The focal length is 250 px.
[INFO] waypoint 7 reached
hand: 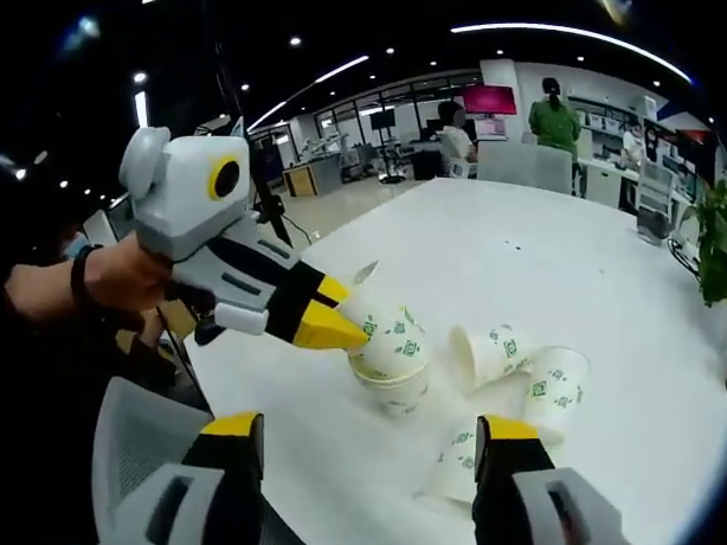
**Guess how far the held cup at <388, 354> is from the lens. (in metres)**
~0.17 m

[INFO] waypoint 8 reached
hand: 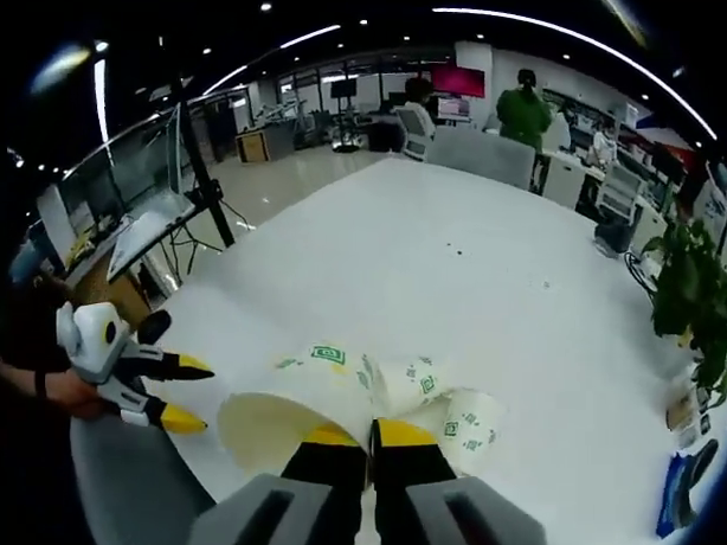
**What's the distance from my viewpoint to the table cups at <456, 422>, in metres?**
~0.20 m

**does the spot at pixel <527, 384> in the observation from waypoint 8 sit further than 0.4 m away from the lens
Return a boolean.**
false

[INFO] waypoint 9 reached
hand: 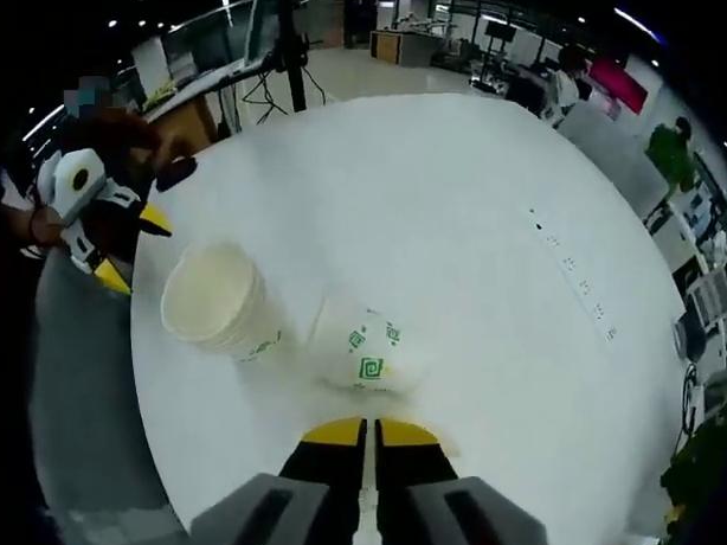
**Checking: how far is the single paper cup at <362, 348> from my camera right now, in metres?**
~0.16 m

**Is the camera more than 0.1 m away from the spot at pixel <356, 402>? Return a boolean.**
true

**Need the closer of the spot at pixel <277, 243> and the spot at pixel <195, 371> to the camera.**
the spot at pixel <195, 371>

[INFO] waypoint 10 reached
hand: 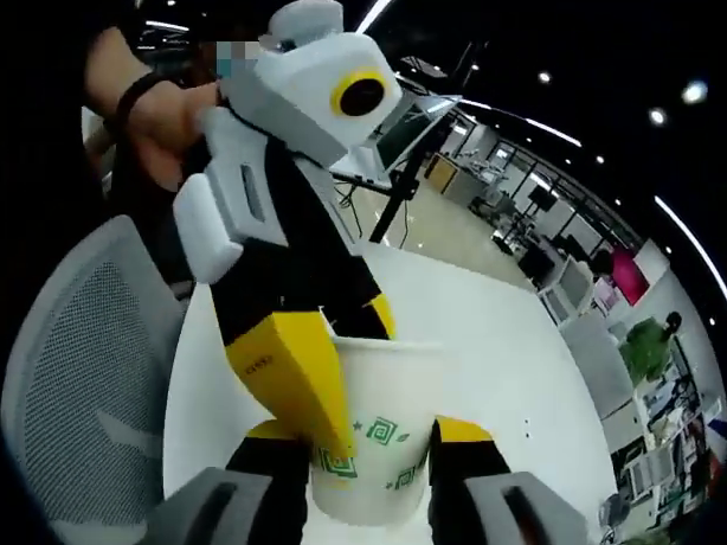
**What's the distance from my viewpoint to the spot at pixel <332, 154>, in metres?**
~0.13 m

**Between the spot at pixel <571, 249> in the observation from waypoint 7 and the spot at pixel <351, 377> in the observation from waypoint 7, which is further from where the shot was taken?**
the spot at pixel <571, 249> in the observation from waypoint 7

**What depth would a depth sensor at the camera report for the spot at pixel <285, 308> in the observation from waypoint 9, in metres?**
~0.24 m

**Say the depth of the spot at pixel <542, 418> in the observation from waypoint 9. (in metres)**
~0.18 m

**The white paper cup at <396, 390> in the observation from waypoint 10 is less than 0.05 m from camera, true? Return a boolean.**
false

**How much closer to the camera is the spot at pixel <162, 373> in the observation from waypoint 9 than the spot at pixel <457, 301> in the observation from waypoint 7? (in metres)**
0.17 m

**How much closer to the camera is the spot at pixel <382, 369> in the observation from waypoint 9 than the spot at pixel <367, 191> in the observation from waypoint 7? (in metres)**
4.11 m

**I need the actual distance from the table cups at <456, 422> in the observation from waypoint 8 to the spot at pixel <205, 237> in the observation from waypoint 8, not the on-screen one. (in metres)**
~2.81 m

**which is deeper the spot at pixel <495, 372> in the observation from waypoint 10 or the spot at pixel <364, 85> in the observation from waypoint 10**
the spot at pixel <495, 372> in the observation from waypoint 10

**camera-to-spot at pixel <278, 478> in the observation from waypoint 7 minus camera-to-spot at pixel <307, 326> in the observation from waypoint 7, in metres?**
~0.05 m

